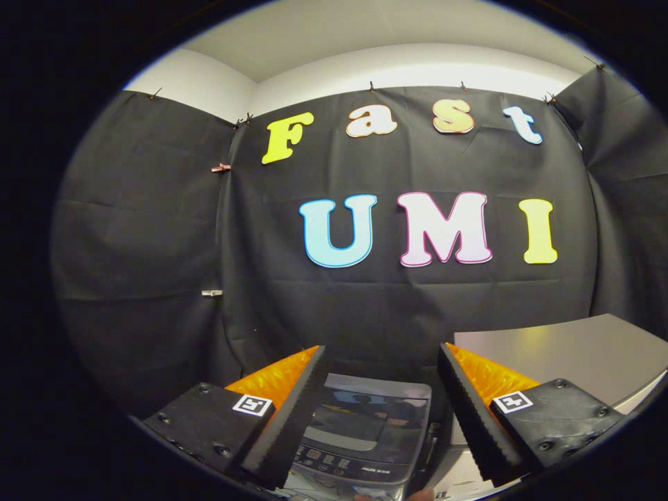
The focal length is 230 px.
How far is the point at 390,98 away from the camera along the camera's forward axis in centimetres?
88.8

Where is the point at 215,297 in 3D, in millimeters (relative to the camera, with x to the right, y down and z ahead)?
(-602, 250, 1005)

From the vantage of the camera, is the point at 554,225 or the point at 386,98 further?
the point at 386,98

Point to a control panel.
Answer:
(343, 464)

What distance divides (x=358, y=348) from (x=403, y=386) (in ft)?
1.292

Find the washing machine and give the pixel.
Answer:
(363, 435)

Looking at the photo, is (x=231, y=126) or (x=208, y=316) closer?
(x=208, y=316)

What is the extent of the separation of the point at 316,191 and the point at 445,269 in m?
0.633

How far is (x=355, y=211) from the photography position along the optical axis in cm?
87.7

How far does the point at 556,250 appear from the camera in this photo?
56.0 centimetres

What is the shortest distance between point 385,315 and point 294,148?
97.1 centimetres

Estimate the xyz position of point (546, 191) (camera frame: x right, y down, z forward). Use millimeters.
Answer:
(823, -295, 585)

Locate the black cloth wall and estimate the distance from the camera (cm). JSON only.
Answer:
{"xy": [378, 306], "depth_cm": 80.1}

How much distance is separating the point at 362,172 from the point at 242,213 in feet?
2.004

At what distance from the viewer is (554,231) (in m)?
0.568

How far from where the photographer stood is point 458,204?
0.743 meters

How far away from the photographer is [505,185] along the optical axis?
2.207 ft

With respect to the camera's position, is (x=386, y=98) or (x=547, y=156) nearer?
(x=547, y=156)

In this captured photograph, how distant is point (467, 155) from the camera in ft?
2.422

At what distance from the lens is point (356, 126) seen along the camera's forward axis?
36.63 inches
